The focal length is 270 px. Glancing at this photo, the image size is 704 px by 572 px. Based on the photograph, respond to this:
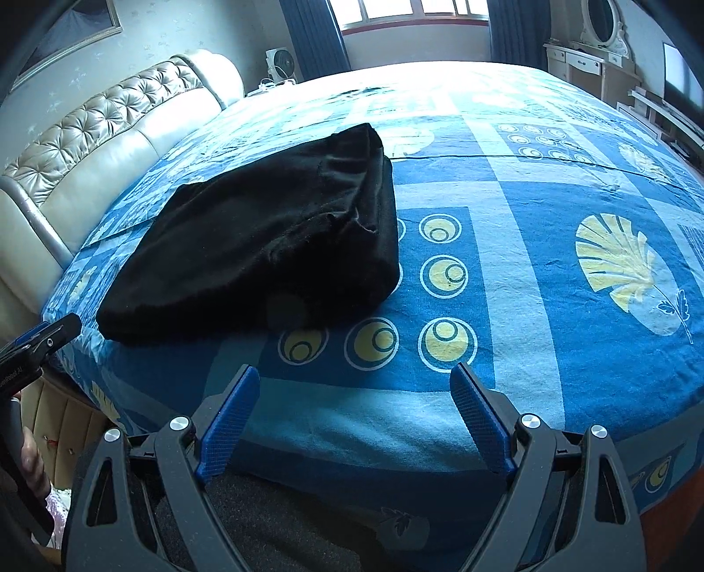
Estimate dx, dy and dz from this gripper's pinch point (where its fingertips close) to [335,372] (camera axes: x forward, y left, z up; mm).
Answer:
(3, 11, -2)

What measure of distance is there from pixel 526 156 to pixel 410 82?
57.9 cm

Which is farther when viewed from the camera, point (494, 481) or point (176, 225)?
point (176, 225)

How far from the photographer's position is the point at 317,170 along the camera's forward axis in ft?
0.61

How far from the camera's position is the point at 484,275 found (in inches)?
5.73

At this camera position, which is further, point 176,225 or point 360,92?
point 360,92

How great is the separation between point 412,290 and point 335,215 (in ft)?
0.20

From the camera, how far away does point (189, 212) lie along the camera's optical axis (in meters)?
0.22

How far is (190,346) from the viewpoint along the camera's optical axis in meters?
0.16

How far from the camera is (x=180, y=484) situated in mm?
43

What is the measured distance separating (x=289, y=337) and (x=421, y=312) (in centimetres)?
7.6

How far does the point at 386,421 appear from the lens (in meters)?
0.11

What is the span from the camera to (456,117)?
0.32 meters

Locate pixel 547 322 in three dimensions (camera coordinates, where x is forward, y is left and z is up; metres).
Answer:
(0.118, -0.104, -0.014)

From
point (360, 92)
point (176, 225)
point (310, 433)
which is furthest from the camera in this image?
point (360, 92)

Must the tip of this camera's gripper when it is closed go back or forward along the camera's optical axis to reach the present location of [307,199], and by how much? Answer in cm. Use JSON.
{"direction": "forward", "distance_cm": 4.5}

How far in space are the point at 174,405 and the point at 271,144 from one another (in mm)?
440

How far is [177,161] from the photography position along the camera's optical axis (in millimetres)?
685

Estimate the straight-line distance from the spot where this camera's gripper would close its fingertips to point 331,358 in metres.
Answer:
0.02

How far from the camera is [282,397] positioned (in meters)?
0.13

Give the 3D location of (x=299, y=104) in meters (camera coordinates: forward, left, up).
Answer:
(0.646, 0.169, 0.580)

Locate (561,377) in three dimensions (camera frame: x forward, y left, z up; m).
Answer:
(0.099, -0.101, -0.040)

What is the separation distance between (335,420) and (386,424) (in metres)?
0.02

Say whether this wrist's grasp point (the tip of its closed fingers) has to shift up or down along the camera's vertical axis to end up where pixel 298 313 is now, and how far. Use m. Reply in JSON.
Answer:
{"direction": "up", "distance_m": 0.027}

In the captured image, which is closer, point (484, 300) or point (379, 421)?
point (379, 421)

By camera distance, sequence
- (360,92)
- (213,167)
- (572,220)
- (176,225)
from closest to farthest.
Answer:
(572,220)
(176,225)
(213,167)
(360,92)

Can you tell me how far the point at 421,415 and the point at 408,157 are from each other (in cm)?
24.5
